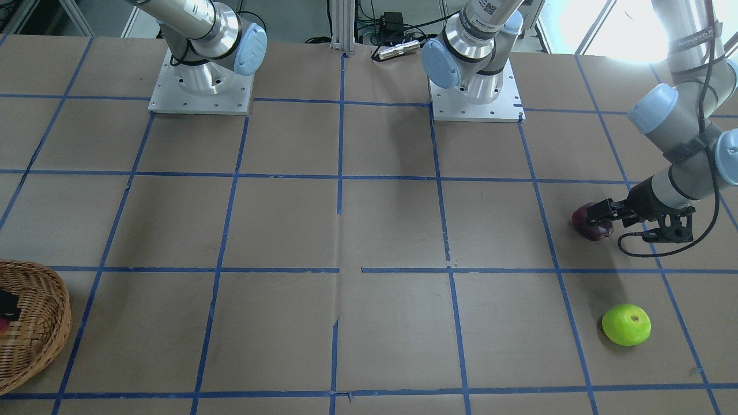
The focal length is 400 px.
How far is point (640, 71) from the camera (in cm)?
121.0
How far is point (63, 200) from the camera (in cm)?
90.6
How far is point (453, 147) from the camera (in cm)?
103.5
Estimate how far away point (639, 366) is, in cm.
78.2
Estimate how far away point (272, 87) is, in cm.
110.8
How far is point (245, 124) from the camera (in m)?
1.04
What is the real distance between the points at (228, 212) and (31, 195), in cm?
44.5
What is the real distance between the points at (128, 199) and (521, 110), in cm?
101.1
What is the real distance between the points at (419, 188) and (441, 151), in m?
0.13
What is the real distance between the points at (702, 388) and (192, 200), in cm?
111.2
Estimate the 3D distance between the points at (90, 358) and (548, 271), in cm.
92.3
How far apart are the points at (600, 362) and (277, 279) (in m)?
0.66
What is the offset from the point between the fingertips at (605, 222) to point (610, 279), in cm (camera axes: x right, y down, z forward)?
0.6, 12.2, -0.9
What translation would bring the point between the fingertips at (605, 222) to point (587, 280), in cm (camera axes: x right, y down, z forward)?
-4.8, 12.4, -1.4
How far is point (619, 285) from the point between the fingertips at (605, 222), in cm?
13.6
